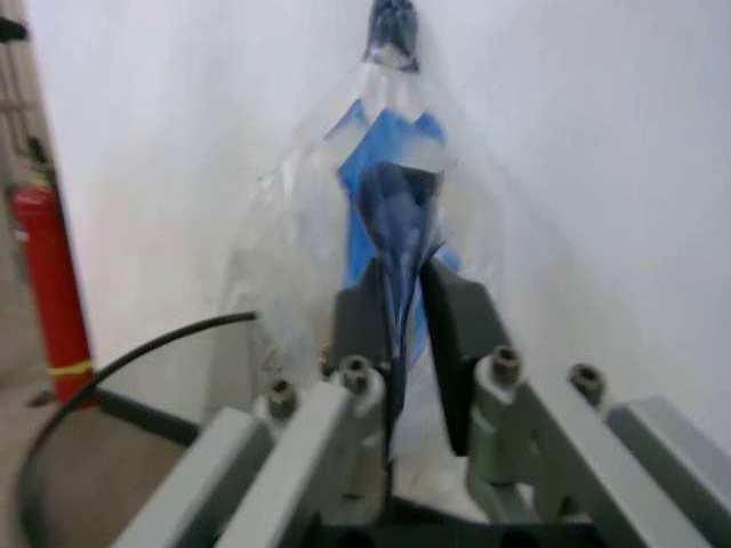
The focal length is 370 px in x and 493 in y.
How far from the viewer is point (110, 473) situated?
0.81 m

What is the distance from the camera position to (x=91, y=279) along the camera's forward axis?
85.9 cm

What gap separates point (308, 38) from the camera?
53.8 centimetres

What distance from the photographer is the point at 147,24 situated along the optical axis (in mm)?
641

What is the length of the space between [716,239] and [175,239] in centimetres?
82.6

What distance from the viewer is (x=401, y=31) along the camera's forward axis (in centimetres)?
46.3

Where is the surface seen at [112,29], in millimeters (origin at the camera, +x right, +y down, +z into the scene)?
(-460, -343, 674)

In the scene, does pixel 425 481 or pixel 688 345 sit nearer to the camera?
pixel 688 345

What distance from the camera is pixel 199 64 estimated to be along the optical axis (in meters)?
0.62

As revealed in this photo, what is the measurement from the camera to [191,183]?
68.0cm

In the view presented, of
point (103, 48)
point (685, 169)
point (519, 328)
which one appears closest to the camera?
point (685, 169)

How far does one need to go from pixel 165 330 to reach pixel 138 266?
0.12m

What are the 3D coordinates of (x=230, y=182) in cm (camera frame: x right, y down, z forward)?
(-23.0, -12.5, 64.5)

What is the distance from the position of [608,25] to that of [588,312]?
0.25 metres

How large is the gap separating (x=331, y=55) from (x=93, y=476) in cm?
83.6

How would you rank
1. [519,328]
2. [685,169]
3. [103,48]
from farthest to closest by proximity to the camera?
[103,48]
[519,328]
[685,169]

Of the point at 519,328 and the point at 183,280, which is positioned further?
the point at 183,280

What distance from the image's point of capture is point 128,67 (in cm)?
67.9

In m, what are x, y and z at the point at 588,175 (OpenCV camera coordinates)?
(0.272, -0.092, 0.440)

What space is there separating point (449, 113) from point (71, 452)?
1.00 meters

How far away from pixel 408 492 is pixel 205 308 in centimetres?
46.5

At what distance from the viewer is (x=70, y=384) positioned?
1022 mm
